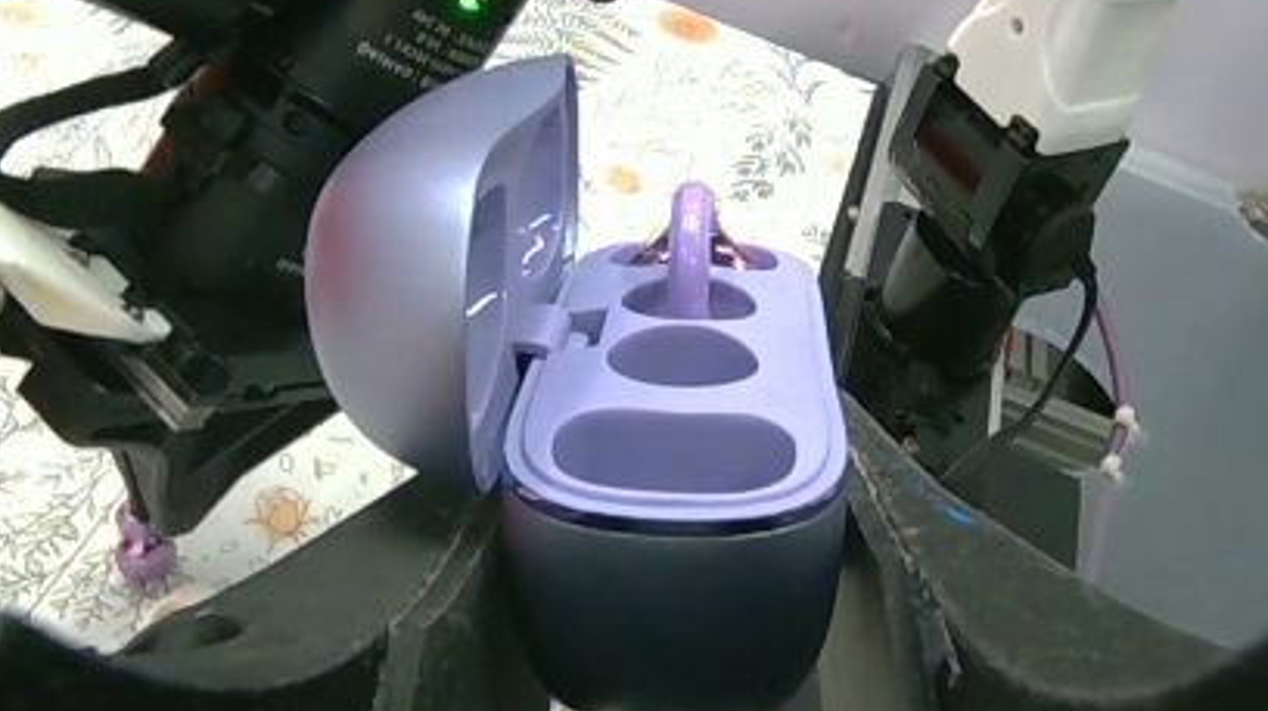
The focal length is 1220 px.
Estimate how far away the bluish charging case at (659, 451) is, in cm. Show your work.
Actual size ≈ 5.4 cm
Edge pixels: (407, 107), (812, 660)
Apparent size = √((812 - 407)² + (660 - 107)²) = 685 px
Depth = focal length × actual size / apparent size = 1220 × 5.4 / 685 = 9.6 cm
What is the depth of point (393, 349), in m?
0.09
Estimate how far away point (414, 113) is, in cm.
10.1
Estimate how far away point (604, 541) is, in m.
0.09
